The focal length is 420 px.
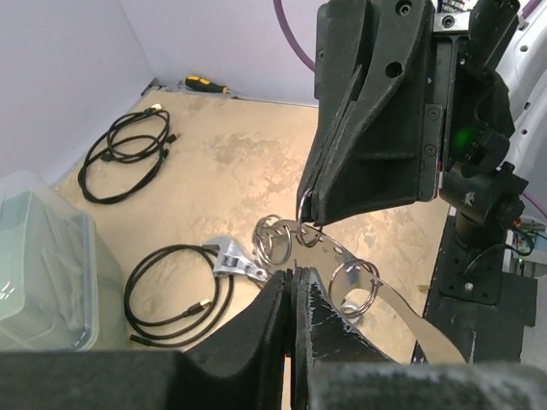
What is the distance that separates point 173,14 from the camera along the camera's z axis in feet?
2.88

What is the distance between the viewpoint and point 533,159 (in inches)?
16.55

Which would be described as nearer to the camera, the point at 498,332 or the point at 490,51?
the point at 490,51

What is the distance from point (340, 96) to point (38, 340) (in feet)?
1.32

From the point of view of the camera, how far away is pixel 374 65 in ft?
0.61

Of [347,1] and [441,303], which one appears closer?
[347,1]

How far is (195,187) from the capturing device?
0.75 metres

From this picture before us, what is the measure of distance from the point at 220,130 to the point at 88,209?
279mm

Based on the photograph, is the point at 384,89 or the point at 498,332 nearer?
the point at 384,89

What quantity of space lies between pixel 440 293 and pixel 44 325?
43.7 cm

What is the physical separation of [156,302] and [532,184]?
0.57 m

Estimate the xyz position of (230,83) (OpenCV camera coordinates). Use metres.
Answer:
(-0.094, -0.274, 0.950)

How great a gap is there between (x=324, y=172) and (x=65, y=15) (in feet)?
2.80

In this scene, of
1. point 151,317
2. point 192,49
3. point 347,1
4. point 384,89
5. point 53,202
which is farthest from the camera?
point 192,49

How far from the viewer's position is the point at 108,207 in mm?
762

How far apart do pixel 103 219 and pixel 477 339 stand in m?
0.61

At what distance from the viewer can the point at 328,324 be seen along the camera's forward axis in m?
0.09

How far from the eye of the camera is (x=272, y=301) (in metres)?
0.11

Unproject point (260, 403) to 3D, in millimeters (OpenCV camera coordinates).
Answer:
(-2, 30, 62)

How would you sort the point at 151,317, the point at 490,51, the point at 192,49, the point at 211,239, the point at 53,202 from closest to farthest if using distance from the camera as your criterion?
the point at 490,51
the point at 53,202
the point at 151,317
the point at 211,239
the point at 192,49

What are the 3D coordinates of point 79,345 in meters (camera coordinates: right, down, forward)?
(-0.201, 0.147, 0.456)

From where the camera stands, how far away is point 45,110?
0.83 metres

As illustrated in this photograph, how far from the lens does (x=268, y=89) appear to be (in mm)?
912
